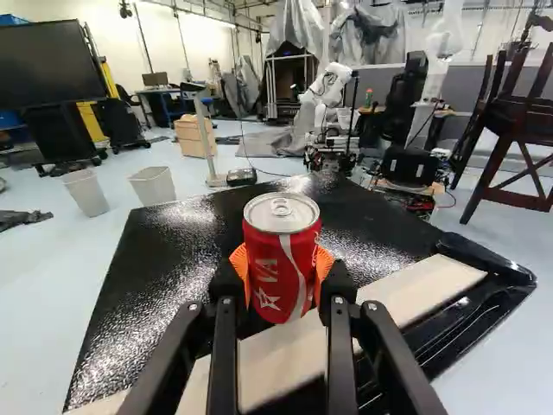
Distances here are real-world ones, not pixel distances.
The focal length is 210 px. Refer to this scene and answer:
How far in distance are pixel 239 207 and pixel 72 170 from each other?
13.472 feet

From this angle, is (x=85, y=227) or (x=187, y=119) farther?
(x=187, y=119)

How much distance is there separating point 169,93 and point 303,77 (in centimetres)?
370.8

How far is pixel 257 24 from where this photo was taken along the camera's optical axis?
735.2 centimetres

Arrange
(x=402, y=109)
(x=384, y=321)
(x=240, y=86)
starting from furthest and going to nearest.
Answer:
(x=240, y=86) > (x=402, y=109) > (x=384, y=321)

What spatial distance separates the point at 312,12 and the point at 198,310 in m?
5.926

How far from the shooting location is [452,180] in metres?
2.346

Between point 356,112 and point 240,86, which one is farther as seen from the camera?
point 240,86

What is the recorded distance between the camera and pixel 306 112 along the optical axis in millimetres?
2665

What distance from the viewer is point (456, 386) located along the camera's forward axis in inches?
30.99

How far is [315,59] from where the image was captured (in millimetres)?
4374

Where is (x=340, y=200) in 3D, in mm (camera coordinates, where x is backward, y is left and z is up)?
(-416, -112, 32)

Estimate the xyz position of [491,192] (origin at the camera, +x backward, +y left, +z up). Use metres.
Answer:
(-1.405, -1.428, 0.166)

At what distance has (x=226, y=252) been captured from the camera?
1.001 ft

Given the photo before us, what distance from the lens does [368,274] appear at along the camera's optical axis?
0.255m

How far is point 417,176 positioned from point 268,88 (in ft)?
15.943

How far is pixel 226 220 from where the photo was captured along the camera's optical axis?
37.3 cm

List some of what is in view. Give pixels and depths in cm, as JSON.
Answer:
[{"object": "red drink can", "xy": [275, 289], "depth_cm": 15.8}]
